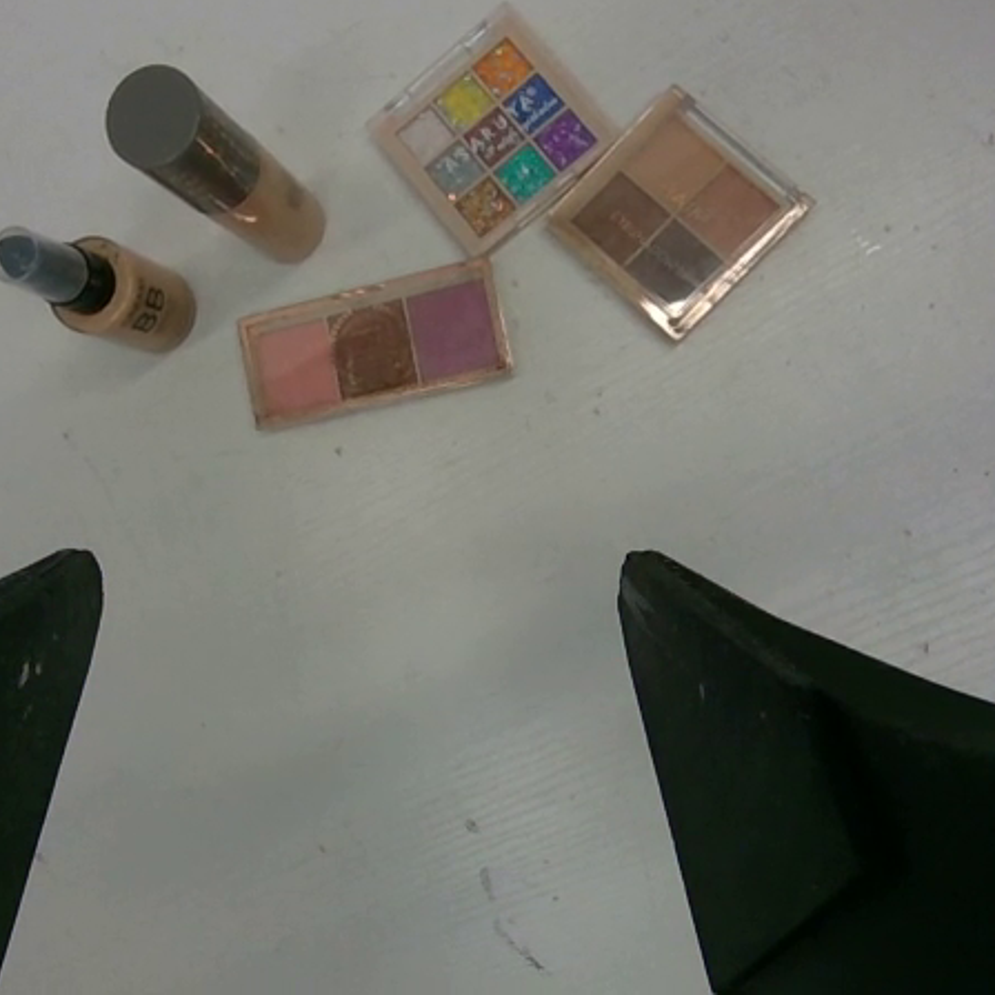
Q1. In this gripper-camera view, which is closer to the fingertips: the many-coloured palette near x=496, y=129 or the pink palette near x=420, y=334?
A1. pink palette

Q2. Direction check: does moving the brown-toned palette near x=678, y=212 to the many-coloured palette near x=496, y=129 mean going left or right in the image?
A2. left

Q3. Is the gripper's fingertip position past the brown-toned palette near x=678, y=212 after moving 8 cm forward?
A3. Nope.

